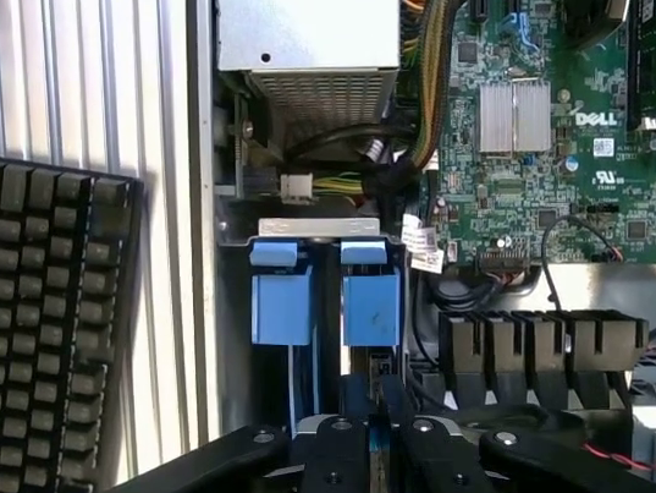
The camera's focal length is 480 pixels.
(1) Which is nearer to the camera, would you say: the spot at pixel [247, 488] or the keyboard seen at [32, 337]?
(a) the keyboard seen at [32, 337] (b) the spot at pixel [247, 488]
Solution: b
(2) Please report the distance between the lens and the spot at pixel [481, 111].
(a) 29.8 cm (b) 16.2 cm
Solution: a
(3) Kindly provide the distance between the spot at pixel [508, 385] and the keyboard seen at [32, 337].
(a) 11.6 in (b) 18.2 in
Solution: a
